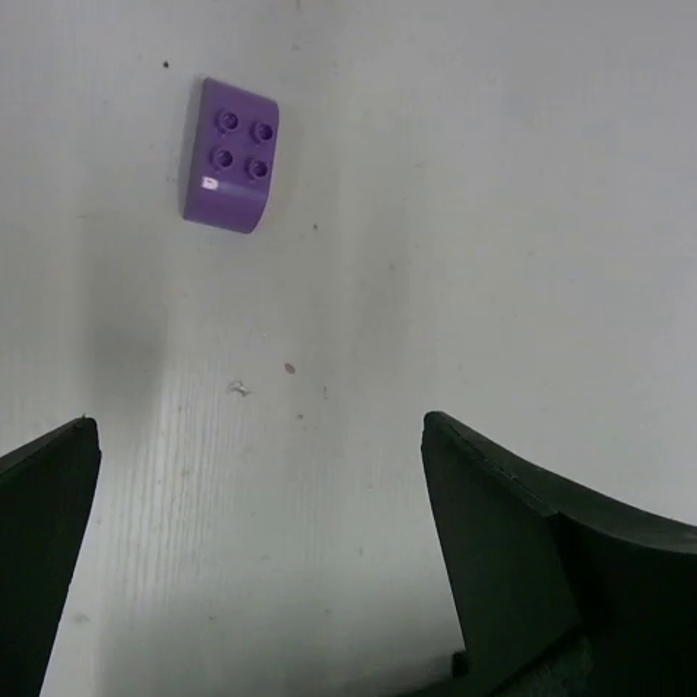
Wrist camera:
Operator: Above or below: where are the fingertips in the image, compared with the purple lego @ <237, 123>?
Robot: below
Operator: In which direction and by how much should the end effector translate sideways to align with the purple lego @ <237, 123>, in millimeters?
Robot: left: 12 mm
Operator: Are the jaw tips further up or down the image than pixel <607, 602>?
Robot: up
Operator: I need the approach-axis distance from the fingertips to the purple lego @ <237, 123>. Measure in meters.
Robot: ~0.147 m
